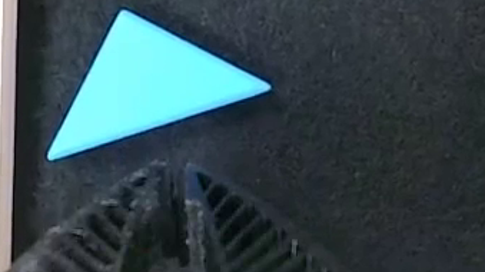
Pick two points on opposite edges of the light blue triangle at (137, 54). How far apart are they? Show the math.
Physical size: about 2.5 cm
Edges: (123, 10), (160, 127)
Size in the image = sqrt((160 - 123)^2 + (127 - 10)^2) = 123 px
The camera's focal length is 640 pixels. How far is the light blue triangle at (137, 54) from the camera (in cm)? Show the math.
Depth = focal length * physical size / size in the image = 640 * 2.5 / 123 = 13.0 cm
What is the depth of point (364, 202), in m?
0.140
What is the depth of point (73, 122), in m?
0.130
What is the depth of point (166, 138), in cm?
13.9
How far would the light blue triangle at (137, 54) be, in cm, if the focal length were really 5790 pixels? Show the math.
Depth = focal length * physical size / size in the image = 5790 * 2.5 / 123 = 117.7 cm
